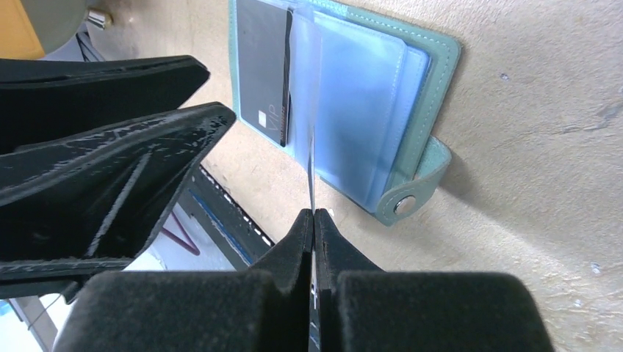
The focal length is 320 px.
1. Give me the direct distance from the surface at 292,174 to the surface at 404,73. In mm, please.
The segment joining the surface at 292,174 and the surface at 404,73 has a length of 126 millimeters.
2. Give me the direct distance from the surface at 401,127 to the surface at 234,263. In mm, please.
The segment joining the surface at 401,127 and the surface at 234,263 has a length of 321 millimeters.
3. Give me the direct distance from the surface at 68,243 to the surface at 566,127. In mm, please.
The segment joining the surface at 68,243 and the surface at 566,127 has a length of 184 millimeters.
4. Quick one: depth of the surface at 234,263? In mm, please.
The surface at 234,263 is at a depth of 406 millimeters.
5. How much greater is the camera distance to the surface at 292,174 than to the surface at 566,127? In mm, please.
Measured from the camera, the surface at 292,174 sits behind the surface at 566,127 by 136 millimeters.
6. I'd like to know which is nearer the camera: the surface at 68,243 or the surface at 404,73.
Of the two, the surface at 68,243 and the surface at 404,73, the one nearest the camera is the surface at 68,243.
7. Can you tell how far the surface at 284,272 is from the camera? In mm, please.
From the lens, the surface at 284,272 is about 76 millimeters away.
